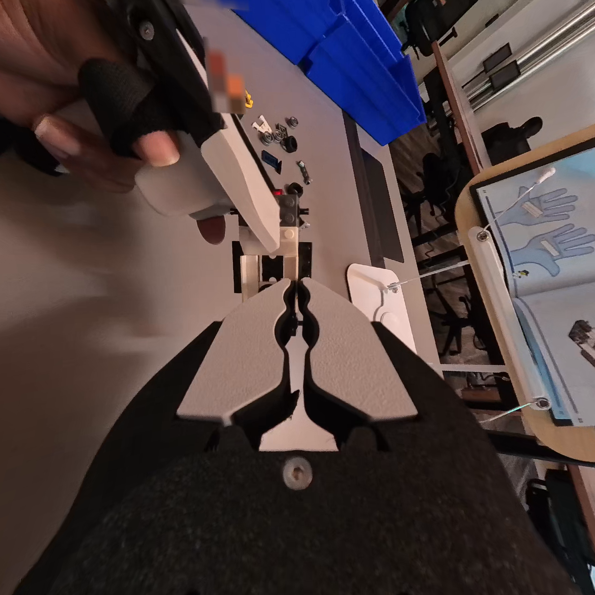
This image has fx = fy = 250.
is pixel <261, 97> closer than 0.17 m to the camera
no

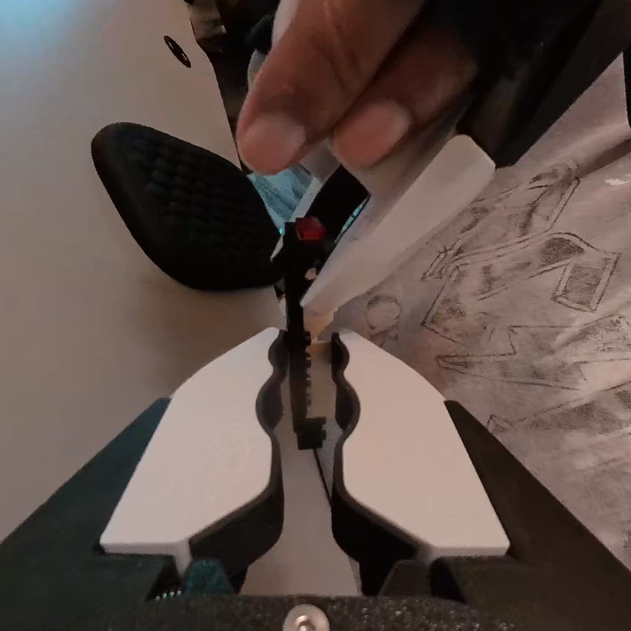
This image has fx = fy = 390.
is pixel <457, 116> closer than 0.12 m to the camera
yes

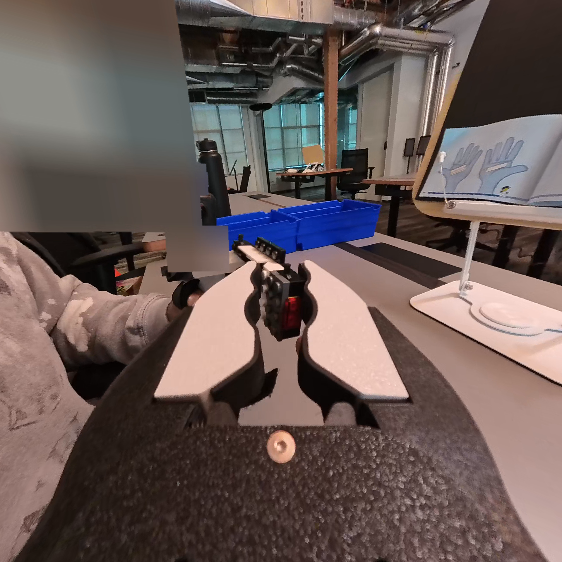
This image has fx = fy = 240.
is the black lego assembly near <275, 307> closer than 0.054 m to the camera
no

